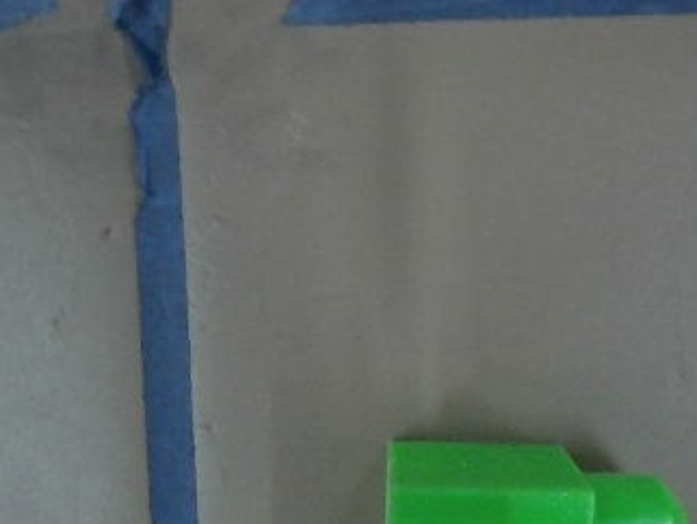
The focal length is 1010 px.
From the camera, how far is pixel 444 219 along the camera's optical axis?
0.682 ft

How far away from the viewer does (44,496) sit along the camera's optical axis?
0.712ft

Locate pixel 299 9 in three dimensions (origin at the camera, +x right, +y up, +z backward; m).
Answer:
(-0.010, 0.050, -0.204)

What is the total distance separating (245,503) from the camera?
0.216 m

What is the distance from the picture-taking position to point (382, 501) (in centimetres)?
21.5

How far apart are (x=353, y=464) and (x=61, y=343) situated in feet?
0.219

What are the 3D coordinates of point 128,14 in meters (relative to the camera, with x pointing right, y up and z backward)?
(-0.044, 0.049, -0.205)

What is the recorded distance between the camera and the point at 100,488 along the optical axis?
21.6 cm

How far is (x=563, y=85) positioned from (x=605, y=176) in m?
0.020

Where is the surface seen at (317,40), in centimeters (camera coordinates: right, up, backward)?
(-0.6, 4.4, -20.5)

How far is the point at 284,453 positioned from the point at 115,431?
0.036 metres

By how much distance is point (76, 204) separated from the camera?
210 mm

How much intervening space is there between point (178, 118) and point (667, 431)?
0.122m

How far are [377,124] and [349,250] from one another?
1.03 inches

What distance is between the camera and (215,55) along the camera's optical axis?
0.675 feet

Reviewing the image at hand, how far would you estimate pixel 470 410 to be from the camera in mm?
212

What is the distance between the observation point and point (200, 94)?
20.7 cm

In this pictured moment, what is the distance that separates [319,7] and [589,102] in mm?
58
